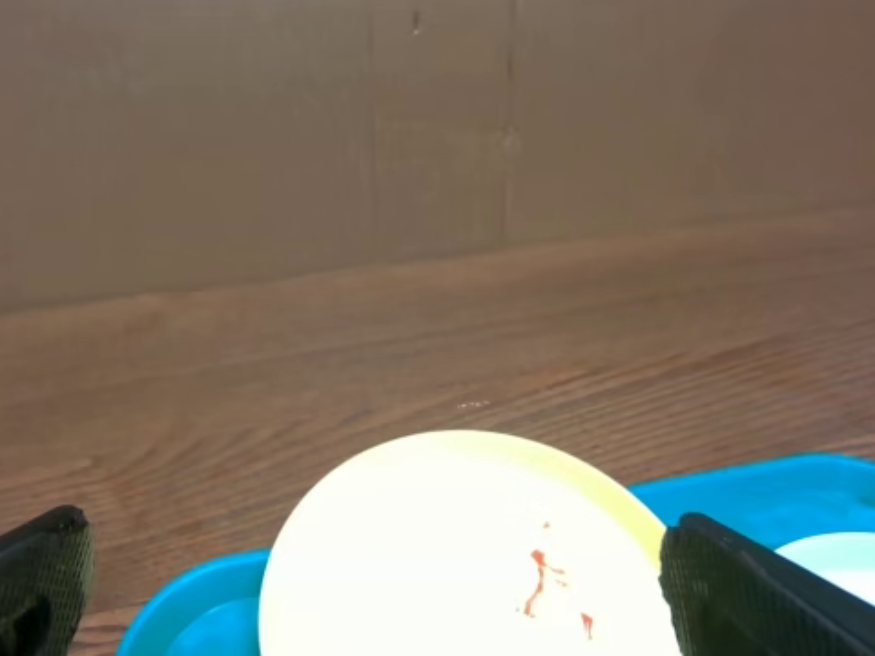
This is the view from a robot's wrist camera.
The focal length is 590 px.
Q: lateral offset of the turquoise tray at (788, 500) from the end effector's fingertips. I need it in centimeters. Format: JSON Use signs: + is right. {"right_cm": 22.5}
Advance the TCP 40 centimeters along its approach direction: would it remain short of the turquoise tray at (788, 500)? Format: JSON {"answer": false}
